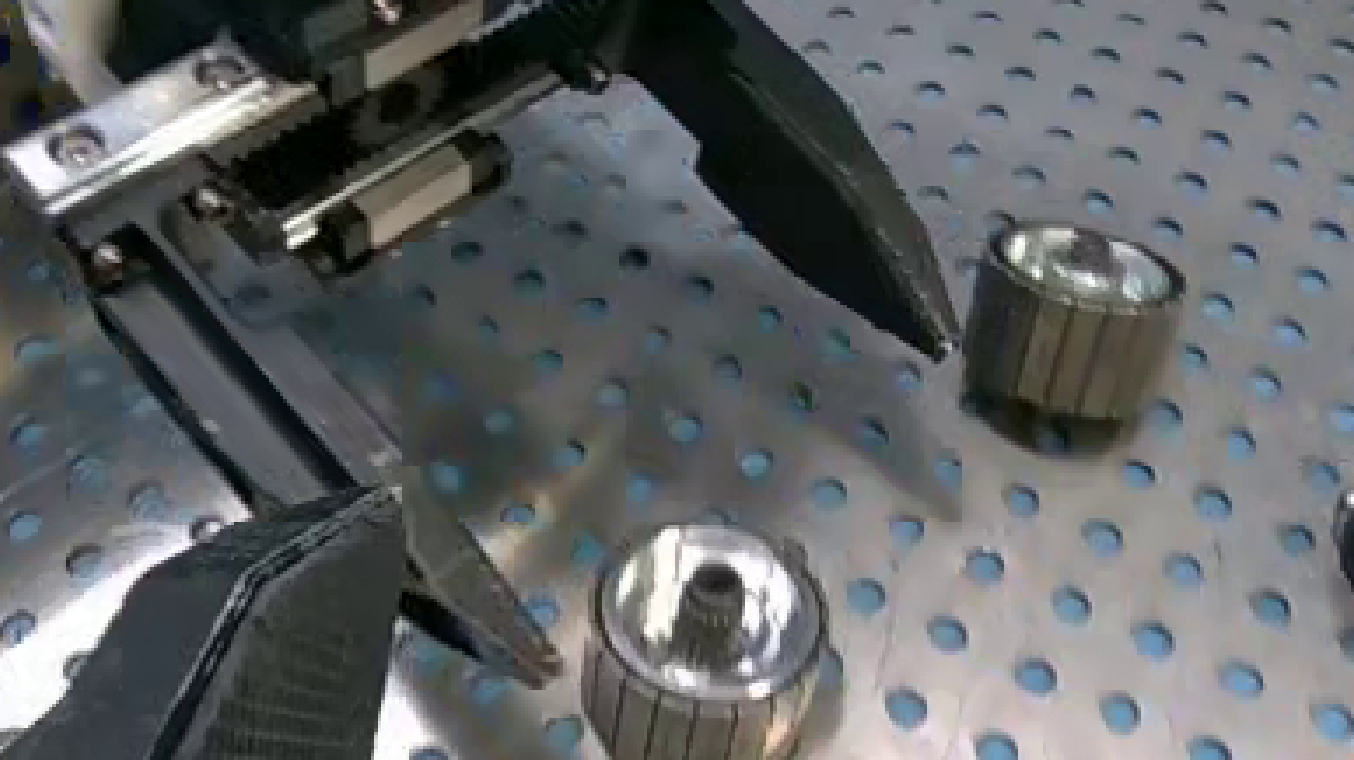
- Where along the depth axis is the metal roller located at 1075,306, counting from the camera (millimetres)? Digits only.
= 237
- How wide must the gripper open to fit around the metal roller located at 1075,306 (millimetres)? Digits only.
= 35
